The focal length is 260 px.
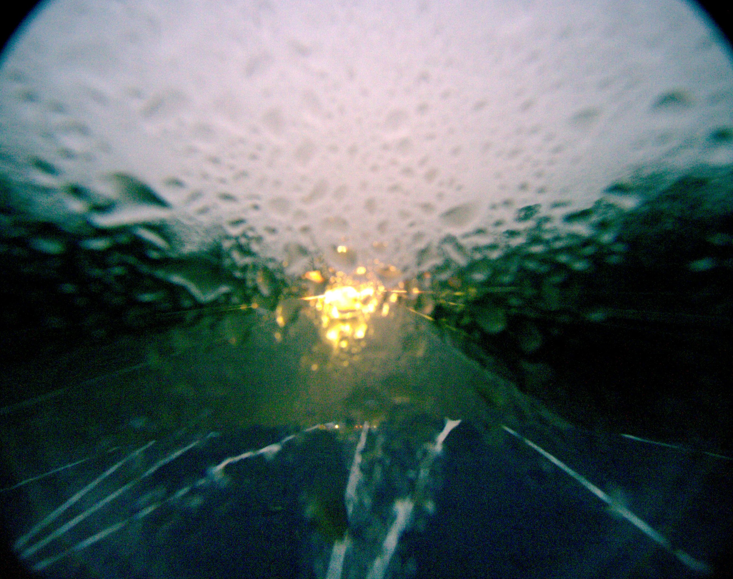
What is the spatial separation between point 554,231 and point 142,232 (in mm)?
62197

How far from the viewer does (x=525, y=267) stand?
164 ft

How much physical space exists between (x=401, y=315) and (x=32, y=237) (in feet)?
97.6

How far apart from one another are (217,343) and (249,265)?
53306 millimetres

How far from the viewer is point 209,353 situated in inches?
291

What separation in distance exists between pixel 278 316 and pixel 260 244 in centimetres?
4639

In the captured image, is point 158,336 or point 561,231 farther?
point 561,231

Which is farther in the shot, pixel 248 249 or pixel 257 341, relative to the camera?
pixel 248 249

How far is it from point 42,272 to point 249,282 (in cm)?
2946

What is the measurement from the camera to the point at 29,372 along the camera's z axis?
20.0 feet

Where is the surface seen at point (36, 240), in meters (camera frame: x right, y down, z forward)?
(-26.50, -4.14, 20.56)

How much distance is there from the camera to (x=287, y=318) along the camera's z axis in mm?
16586

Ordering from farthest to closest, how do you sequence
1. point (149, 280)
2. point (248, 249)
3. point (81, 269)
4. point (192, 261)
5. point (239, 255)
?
point (248, 249)
point (239, 255)
point (192, 261)
point (149, 280)
point (81, 269)

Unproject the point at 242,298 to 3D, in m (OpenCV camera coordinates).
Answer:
(-27.58, 1.48, 56.76)

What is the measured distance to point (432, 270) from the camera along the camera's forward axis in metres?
58.8

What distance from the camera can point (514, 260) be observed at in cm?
5170

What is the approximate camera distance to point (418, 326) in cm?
1118

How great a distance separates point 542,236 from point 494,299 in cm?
5149

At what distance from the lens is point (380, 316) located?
543cm

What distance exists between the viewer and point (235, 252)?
53491 millimetres

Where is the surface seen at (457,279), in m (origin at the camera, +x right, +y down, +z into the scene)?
(20.02, -2.97, 57.48)

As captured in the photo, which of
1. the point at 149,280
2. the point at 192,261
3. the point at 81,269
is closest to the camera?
the point at 81,269

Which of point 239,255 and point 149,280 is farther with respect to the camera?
point 239,255
